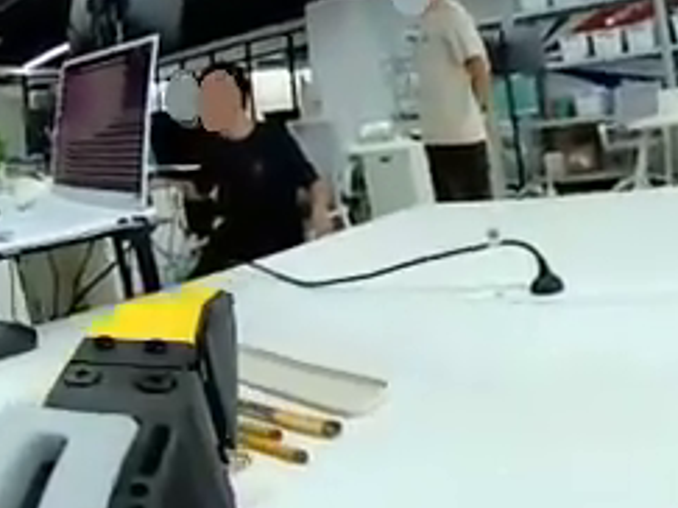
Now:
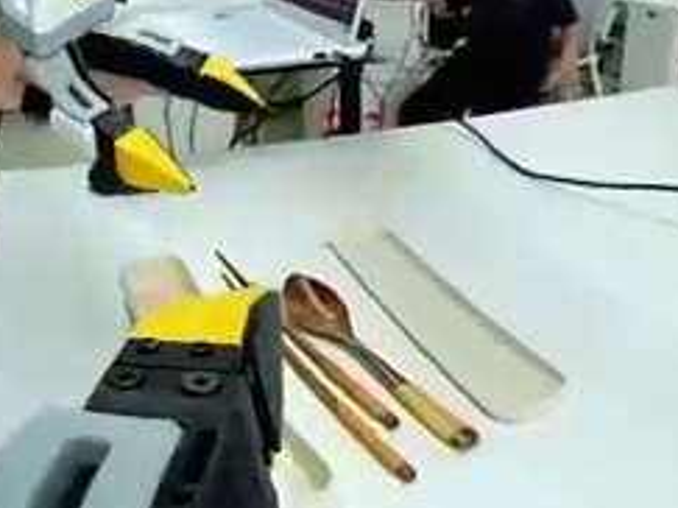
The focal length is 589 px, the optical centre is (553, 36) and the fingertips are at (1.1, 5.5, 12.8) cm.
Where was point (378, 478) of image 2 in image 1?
[280, 467]
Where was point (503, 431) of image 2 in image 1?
[356, 420]
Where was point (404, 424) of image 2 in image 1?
[285, 434]
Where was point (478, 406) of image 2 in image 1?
[332, 411]
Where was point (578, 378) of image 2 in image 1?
[395, 382]
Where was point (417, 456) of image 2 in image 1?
[302, 447]
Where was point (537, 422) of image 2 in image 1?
[377, 410]
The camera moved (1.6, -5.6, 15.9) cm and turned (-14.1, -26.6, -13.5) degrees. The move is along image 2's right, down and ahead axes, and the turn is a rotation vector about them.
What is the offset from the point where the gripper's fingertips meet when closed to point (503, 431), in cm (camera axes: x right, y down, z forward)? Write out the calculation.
Same point in image 1: (356, 420)
Lens distortion: large, but it has little effect on this depth
Without the rotation = (356, 420) rotated by (14.1, 26.6, 13.5) degrees = (587, 206)
Shift in y = 206 − 431 = -225 px
Pixels from centre = 206 − 36 = 170 px
Depth = (focal length × move down − pixels from centre × move ahead) / shift = (589 × (-5.6) − 170 × 15.9) / (-225) = (-3298.4 − 2703) / (-225) = -6001.4 / (-225) = 26.7 cm
Right of the camera ≈ -2.7 cm
Down from the camera ≈ 21.5 cm
Offset = (right, down, depth) − fingertips = (-2.7, 21.5, 26.7) − (1.1, 5.5, 12.8) = (-3.8, 16.0, 13.9) cm
If I closed now, would that point be between the fingertips? no
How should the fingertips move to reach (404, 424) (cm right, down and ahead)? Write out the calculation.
Same point in image 1: (285, 434)
Lens distortion: large, but it has little effect on this depth
Without the rotation = (285, 434) rotated by (14.1, 26.6, 13.5) degrees = (534, 193)
Shift in y = 193 − 424 = -231 px
Pixels from centre = 193 − 36 = 157 px
Depth = (focal length × move down − pixels from centre × move ahead) / shift = (589 × (-5.6) − 157 × 15.9) / (-231) = (-3298.4 − 2496.3) / (-231) = -5794.7 / (-231) = 25.1 cm
Right of the camera ≈ -7.7 cm
Down from the camera ≈ 20.2 cm
Offset = (right, down, depth) − fingertips = (-7.7, 20.2, 25.1) − (1.1, 5.5, 12.8) = (-8.8, 14.7, 12.3) cm
If I closed now, would that point be between the fingertips? no
